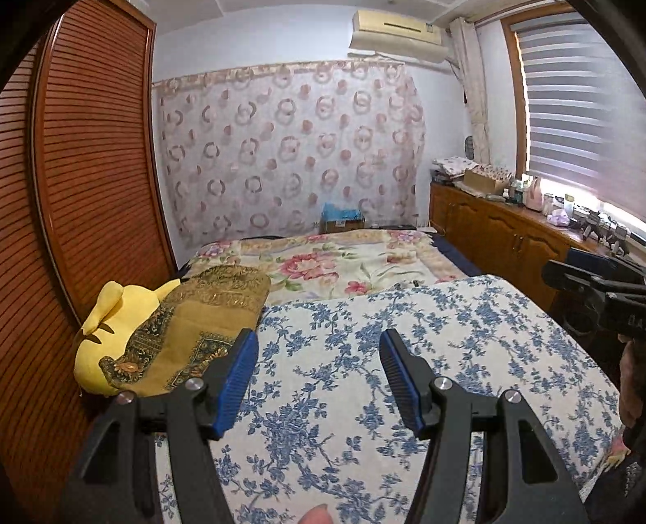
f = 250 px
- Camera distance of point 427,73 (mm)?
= 1703
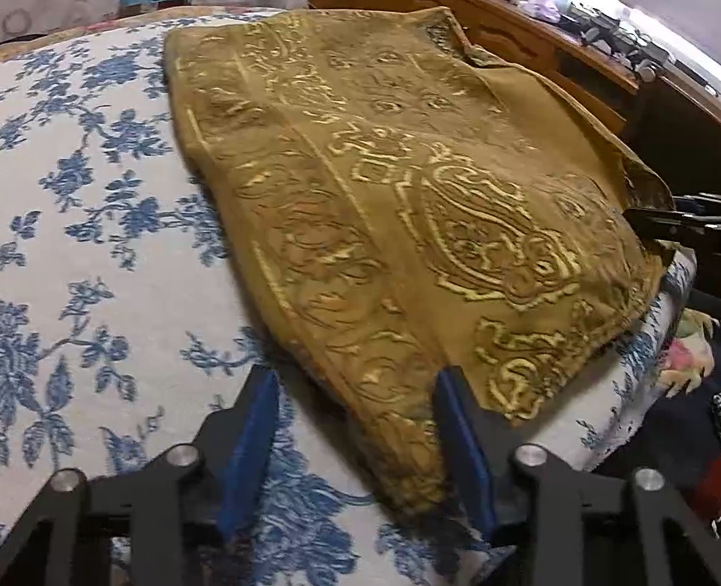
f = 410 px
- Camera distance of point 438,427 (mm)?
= 110
